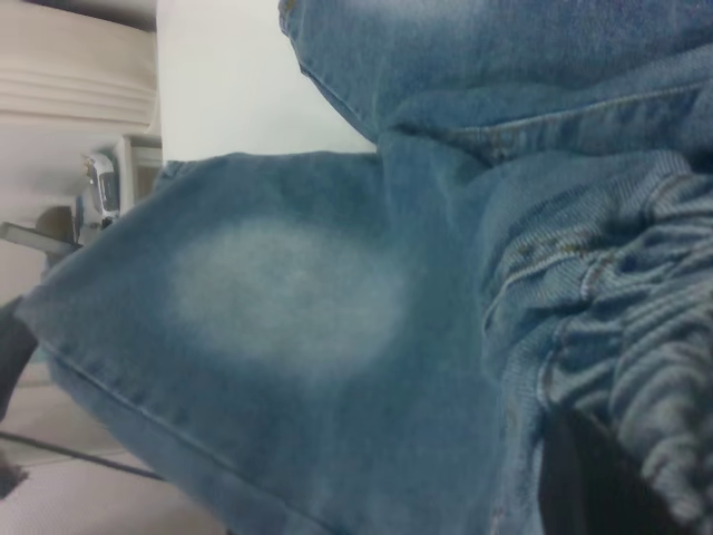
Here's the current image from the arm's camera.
The distance between the lens and the spot at pixel (x=228, y=74) is 706mm.
The distance between the lens and the spot at pixel (x=147, y=30) is 1077mm.
The range from the camera to the spot at pixel (x=128, y=115) is 1058mm.
The depth of the spot at pixel (x=77, y=48) is 970mm.
The spot at pixel (x=127, y=197) has a depth from the camera of 1787mm.
The z-distance from the camera to the spot at pixel (x=176, y=74) is 866mm.
The spot at pixel (x=169, y=36) is at a depth of 881mm.
